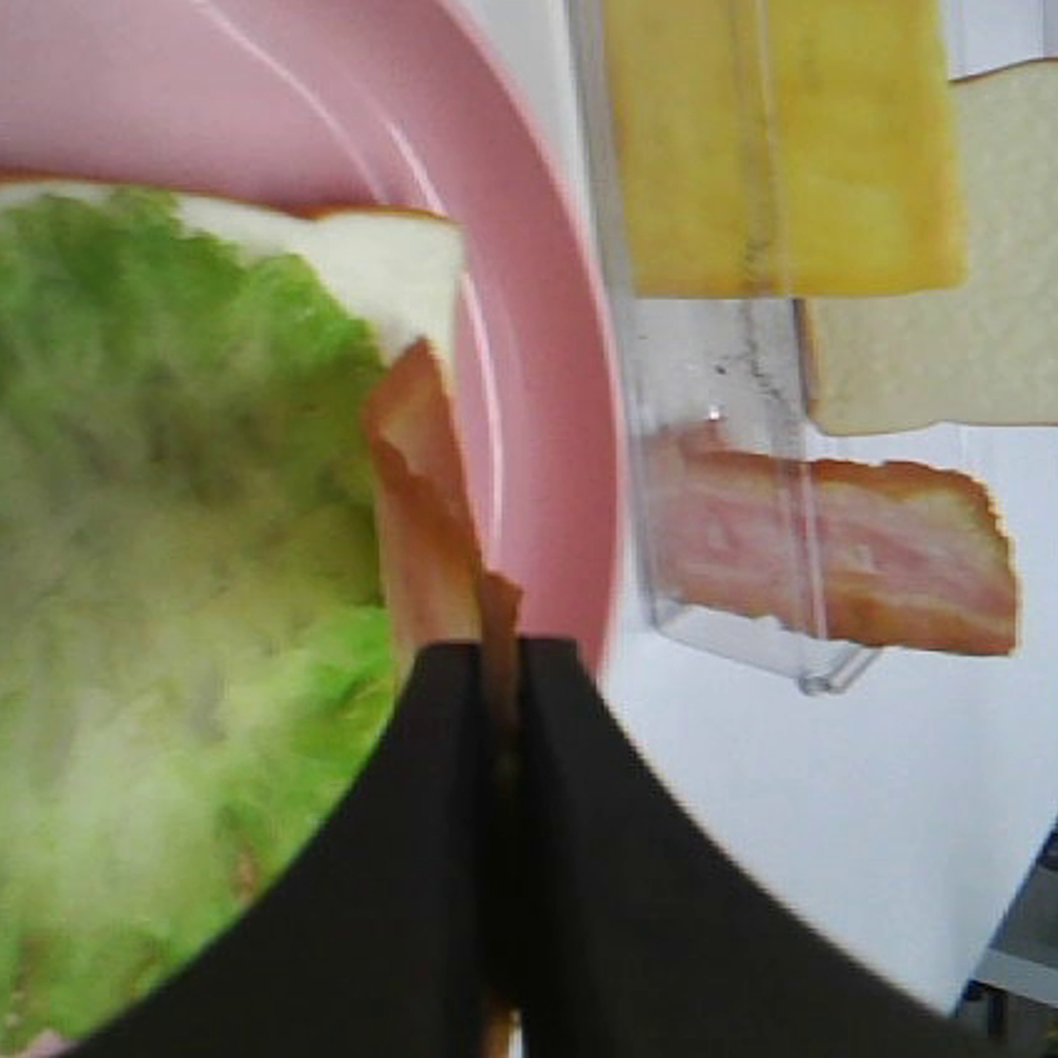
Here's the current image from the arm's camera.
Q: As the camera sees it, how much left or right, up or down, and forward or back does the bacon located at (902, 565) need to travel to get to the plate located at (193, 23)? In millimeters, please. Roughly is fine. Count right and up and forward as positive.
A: (-142, 99, -74)
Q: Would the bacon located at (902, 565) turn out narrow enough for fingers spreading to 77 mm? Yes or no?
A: Yes
